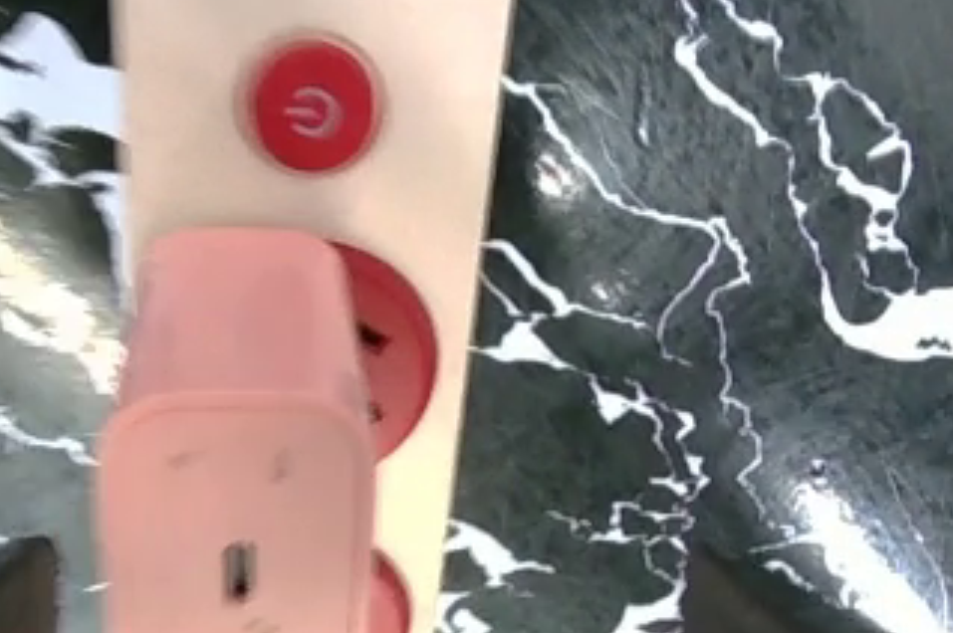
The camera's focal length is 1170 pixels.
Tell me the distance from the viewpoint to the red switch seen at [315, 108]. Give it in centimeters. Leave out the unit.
14.1

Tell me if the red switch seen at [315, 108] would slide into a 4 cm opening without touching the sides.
yes

